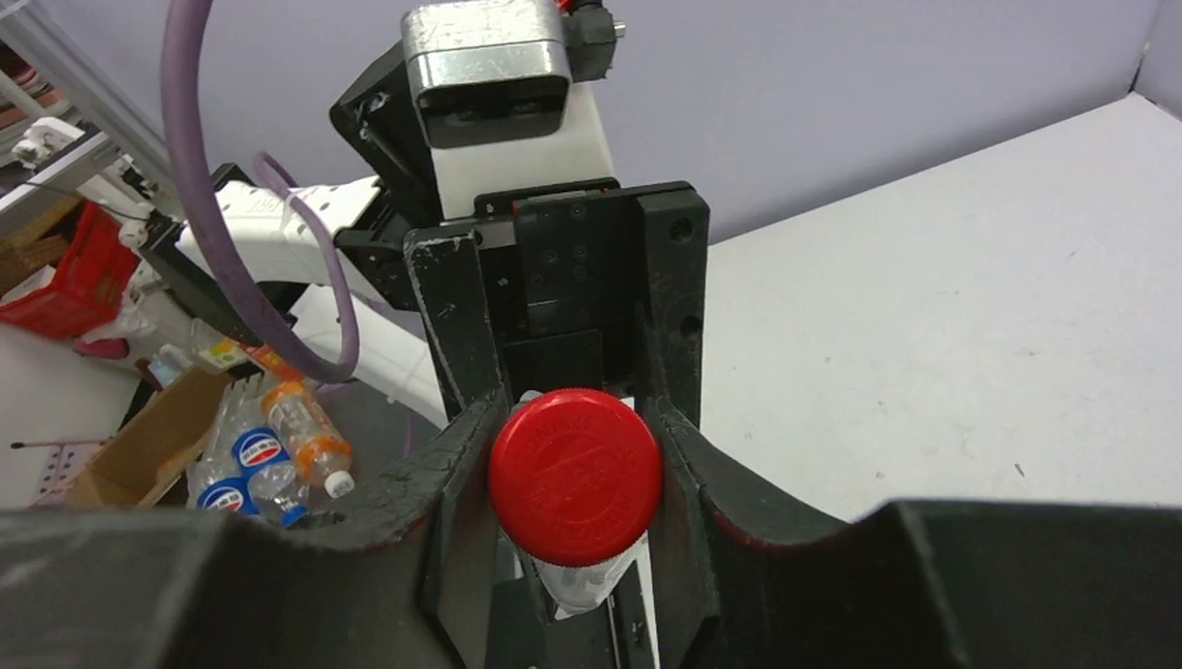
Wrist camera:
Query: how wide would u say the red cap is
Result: around 1.0 inches
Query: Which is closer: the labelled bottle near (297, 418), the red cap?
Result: the red cap
